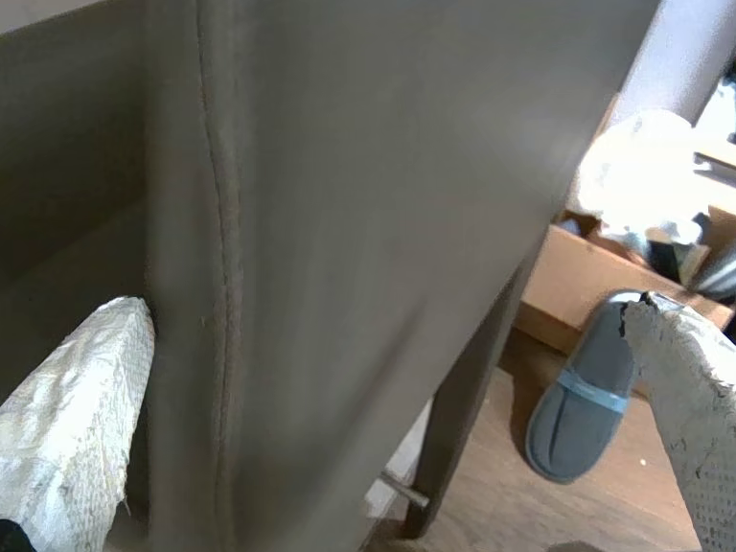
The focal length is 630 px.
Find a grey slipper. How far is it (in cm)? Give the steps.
Location: (576, 417)
Edge pixels: (564, 368), (625, 405)
Apparent size = √((625 − 564)² + (405 − 368)²) = 71 px
True size ≈ 9.8 cm
Distance = focal length × true size ÷ apparent size = 630 × 9.8 ÷ 71 = 87.0 cm
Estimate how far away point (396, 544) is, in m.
0.844
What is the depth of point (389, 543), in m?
0.843
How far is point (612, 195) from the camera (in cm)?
92.4
